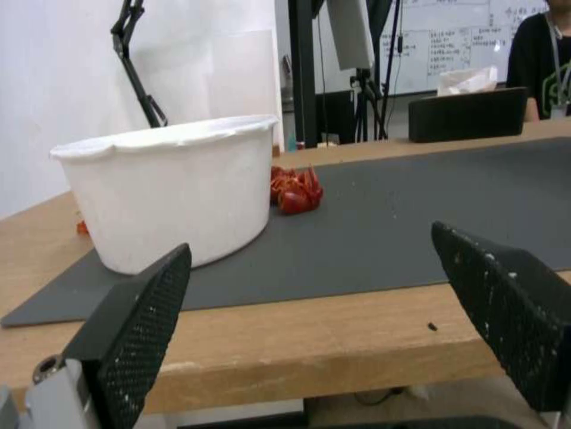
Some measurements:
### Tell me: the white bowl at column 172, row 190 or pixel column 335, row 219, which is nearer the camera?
The white bowl at column 172, row 190

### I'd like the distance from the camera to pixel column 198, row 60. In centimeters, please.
~74.2 cm

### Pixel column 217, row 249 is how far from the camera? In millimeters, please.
~272 mm

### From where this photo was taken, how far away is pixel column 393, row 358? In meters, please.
~0.163 m

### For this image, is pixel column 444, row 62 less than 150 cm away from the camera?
No

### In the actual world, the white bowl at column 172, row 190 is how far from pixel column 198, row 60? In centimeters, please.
~59.9 cm

